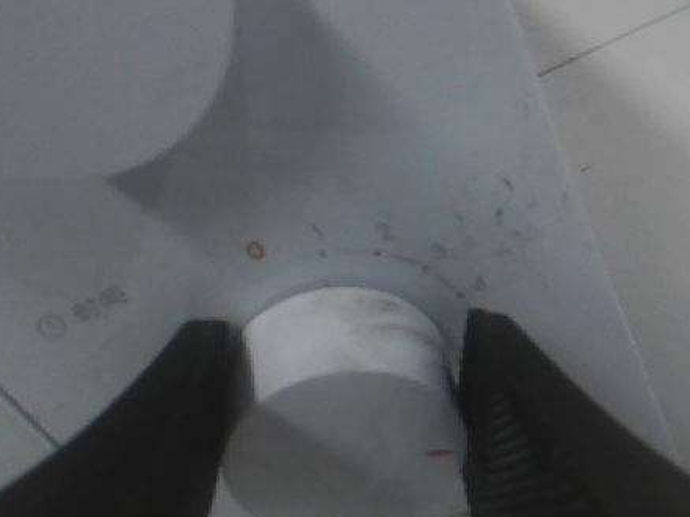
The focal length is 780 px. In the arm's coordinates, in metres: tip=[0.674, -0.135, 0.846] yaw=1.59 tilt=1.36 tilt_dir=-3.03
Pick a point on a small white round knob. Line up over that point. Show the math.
Small white round knob: at (341, 412)
Spot straight below the gripper: (341, 373)
Gap right in the image ~ 0.002 m
Gap up in the image ~ -0.011 m
Image right, in the arm's axes = (cos(yaw), sin(yaw)) = (cos(1.59), sin(1.59)) = (-0.019, 1.000)
Image up, in the arm's axes = (-sin(yaw), cos(yaw)) = (-1.000, -0.019)
Move = gap right * image right + gap up * image up = 0.002 * (-0.019, 1.000) + (-0.011) * (-1.000, -0.019) = (0.011, 0.002) m
Target = tip + move = (0.674, -0.135) + (0.011, 0.002) = (0.685, -0.133) m
Length of the move = sqrt(0.011**2 + 0.002**2) = 0.011 m
Lined up already (within 0.02 m)? 0.011 < 0.02, so yes
